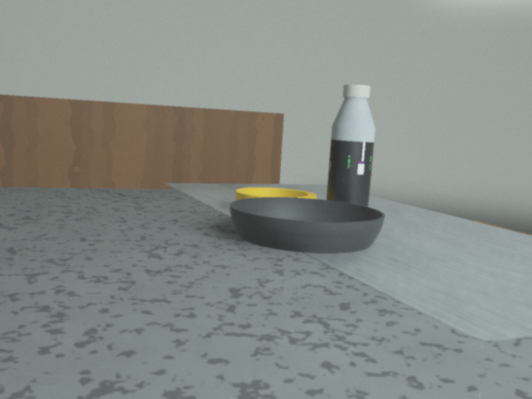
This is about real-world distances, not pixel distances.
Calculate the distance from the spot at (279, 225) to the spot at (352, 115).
21 cm
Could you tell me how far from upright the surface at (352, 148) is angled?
0 degrees
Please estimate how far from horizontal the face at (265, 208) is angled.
74 degrees
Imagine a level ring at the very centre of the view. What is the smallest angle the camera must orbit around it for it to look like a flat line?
8 degrees
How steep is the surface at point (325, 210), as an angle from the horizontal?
74 degrees
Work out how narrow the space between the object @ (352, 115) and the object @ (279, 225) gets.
4 cm
